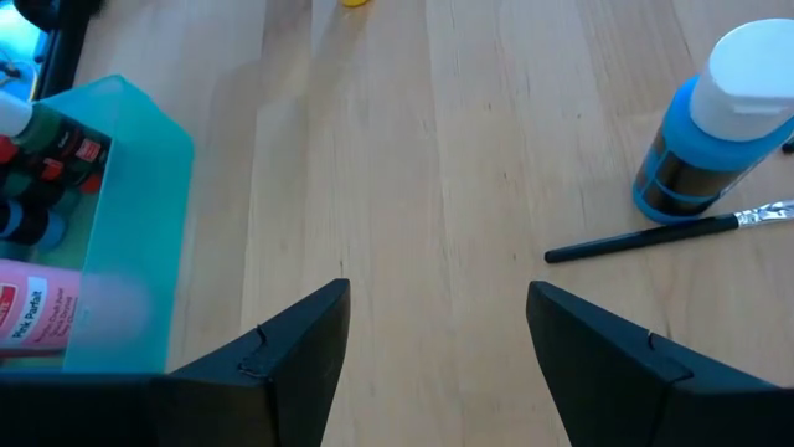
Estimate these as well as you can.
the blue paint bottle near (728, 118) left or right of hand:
right
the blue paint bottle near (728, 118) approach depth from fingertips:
23 mm
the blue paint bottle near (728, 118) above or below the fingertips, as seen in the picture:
above
